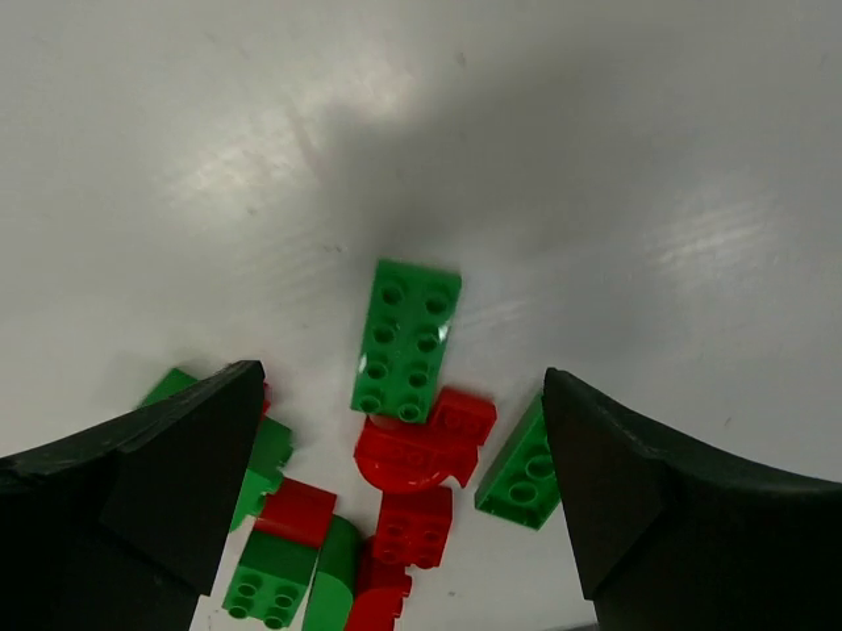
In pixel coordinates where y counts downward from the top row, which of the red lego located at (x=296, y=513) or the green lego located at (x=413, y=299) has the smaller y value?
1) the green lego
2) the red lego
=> 1)
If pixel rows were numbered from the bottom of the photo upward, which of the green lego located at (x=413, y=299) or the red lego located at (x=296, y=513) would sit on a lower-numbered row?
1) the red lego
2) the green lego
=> 1)
